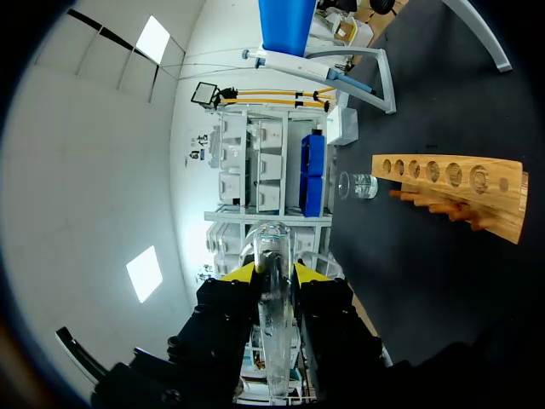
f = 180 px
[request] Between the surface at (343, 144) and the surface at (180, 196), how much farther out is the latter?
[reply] 1.87 metres.
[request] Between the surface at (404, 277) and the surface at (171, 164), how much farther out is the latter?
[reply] 2.12 metres.
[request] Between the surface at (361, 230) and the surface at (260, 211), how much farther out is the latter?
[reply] 1.53 metres.
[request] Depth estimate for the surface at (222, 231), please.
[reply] 2.06 metres.
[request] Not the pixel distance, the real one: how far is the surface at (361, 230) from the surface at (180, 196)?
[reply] 2.62 metres.
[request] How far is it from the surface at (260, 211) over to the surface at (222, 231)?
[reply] 0.53 metres.
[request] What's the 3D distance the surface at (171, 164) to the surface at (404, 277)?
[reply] 2.87 metres.
